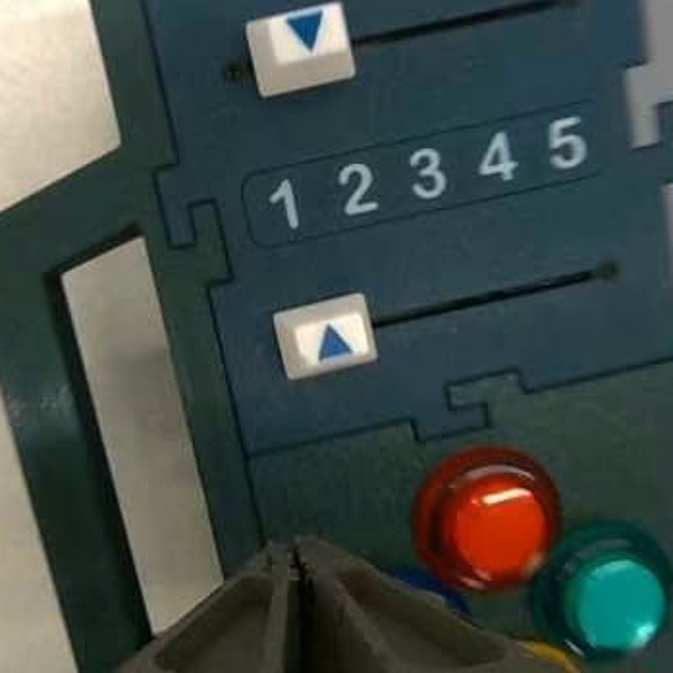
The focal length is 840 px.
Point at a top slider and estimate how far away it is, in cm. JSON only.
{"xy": [303, 51], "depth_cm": 15.4}
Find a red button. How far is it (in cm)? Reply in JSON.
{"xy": [484, 519], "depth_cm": 17.8}
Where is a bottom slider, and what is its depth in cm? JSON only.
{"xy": [324, 336], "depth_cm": 16.9}
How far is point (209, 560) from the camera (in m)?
0.276
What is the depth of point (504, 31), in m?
0.169
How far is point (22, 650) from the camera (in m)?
0.277
